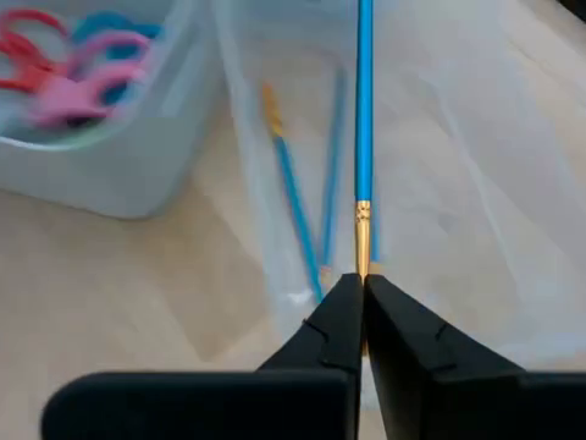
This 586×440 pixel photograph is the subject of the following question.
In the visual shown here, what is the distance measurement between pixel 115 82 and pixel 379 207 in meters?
0.160

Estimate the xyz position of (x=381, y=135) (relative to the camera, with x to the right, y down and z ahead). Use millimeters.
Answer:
(53, -50, 232)

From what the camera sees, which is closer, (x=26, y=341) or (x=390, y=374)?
(x=390, y=374)

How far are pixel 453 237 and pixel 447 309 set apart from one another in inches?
1.55

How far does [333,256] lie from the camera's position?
0.204 m

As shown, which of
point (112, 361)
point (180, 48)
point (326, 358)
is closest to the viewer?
point (326, 358)

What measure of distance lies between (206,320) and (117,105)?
12.4 centimetres

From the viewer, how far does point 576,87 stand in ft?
0.799

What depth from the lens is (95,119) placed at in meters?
0.218

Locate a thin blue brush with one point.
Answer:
(363, 110)

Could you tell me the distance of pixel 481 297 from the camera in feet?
0.636

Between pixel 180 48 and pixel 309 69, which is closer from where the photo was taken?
pixel 180 48

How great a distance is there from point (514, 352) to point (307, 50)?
214mm

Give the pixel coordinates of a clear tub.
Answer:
(455, 183)

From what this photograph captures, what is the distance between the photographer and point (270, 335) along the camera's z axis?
191 millimetres

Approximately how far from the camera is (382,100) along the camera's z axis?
242mm

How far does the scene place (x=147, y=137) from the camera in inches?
6.60

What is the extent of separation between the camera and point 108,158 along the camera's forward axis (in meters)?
0.154

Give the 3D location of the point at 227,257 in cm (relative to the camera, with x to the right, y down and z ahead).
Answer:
(-3.3, 1.9, 20.7)
